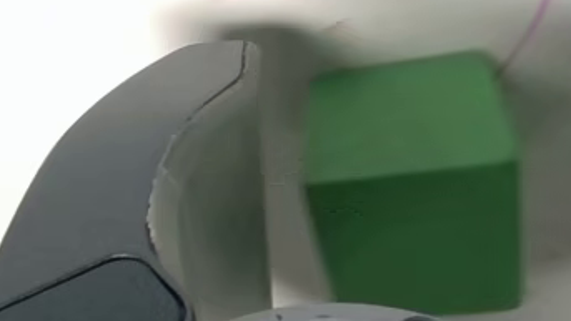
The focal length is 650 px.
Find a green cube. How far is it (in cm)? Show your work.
Position in the image: (410, 145)
Edges: (307, 188), (518, 181)
Apparent size = √((518 - 307)² + (188 - 181)²) = 211 px
Actual size ≈ 3.8 cm
Depth = focal length × actual size / apparent size = 650 × 3.8 / 211 = 11.7 cm
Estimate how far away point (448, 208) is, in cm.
12.1
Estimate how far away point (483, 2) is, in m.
0.138
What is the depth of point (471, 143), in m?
0.120
